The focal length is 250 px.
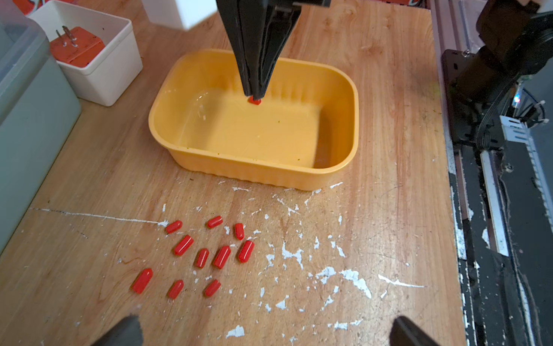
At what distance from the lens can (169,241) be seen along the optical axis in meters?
0.28

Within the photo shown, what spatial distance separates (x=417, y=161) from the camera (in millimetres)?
367

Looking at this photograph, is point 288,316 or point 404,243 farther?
point 404,243

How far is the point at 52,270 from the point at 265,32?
31.6 centimetres

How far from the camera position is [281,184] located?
0.31 metres

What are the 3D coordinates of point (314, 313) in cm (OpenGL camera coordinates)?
(3.9, -13.7, -26.0)

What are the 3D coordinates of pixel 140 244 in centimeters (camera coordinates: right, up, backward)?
(-15.7, -7.7, -28.0)

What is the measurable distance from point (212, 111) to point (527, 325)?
445 millimetres

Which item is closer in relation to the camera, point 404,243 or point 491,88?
point 404,243

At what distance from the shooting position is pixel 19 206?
0.27m

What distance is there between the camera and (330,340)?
249 mm

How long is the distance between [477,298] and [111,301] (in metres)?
0.39

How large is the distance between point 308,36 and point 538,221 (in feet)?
1.42

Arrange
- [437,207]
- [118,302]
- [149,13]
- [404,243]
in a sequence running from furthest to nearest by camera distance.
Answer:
[437,207], [404,243], [118,302], [149,13]

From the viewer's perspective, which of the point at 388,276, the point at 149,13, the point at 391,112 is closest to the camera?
the point at 149,13

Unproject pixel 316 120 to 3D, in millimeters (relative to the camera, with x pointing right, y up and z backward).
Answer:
(59, 73, -387)

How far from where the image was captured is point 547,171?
372 mm

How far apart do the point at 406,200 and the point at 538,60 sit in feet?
0.72

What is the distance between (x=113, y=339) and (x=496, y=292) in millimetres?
371

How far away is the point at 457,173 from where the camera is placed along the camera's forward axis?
365mm

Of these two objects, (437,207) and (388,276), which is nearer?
(388,276)

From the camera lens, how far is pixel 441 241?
31.0 centimetres

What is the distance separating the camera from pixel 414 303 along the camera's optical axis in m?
0.27
